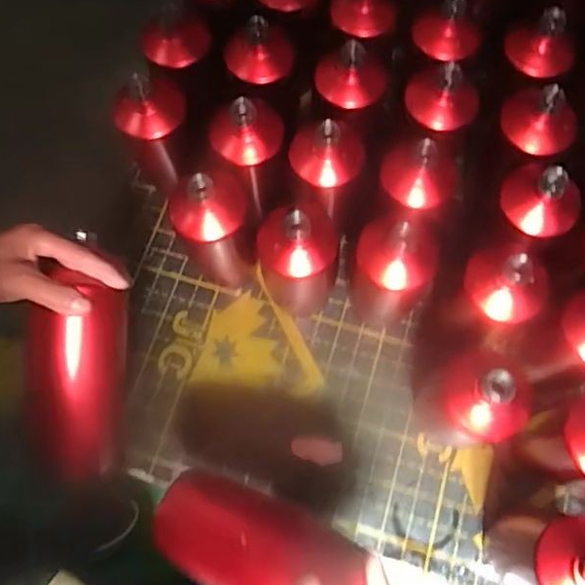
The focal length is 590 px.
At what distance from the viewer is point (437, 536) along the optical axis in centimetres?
64.0

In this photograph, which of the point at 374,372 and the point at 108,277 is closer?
the point at 108,277

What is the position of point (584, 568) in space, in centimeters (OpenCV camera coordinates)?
(22.5, 21.2, 46.4)

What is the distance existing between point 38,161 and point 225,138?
4.172 feet

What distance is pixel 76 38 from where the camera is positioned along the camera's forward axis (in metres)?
1.718

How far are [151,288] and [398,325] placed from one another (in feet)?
1.013

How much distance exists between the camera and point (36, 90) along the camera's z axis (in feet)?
5.594

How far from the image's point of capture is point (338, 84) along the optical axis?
0.615 m

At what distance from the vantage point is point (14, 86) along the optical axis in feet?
5.578

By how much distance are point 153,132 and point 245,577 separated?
16.99 inches

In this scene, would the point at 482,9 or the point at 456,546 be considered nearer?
the point at 456,546

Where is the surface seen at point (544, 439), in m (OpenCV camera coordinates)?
(0.258, 0.150, 0.609)

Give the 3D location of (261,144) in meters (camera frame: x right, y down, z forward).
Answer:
(-0.032, -0.152, 0.597)

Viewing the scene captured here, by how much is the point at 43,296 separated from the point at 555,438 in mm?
502

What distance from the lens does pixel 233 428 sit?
69.2cm

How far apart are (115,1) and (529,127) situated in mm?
1509

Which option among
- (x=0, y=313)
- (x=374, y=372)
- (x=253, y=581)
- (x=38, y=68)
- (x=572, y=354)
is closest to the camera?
(x=253, y=581)

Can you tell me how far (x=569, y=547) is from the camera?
0.492m

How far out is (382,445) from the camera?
67.2cm

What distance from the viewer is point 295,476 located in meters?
0.673

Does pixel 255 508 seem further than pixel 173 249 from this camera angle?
No

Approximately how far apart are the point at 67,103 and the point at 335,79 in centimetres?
134.3

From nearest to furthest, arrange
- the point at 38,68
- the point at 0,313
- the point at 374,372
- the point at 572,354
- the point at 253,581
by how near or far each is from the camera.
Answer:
the point at 253,581 → the point at 572,354 → the point at 374,372 → the point at 0,313 → the point at 38,68
